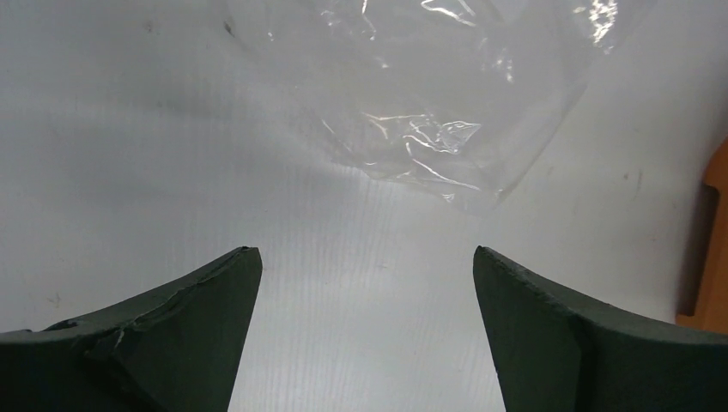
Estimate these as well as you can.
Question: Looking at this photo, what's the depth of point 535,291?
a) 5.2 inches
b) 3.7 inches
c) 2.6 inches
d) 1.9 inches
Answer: b

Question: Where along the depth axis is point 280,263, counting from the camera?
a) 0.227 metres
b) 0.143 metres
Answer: a

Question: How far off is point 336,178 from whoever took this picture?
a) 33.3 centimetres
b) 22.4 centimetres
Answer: b

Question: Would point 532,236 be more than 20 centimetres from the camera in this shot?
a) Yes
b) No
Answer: a

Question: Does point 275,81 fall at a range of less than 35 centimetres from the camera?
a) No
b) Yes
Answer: b

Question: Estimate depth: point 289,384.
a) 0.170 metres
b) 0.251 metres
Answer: b

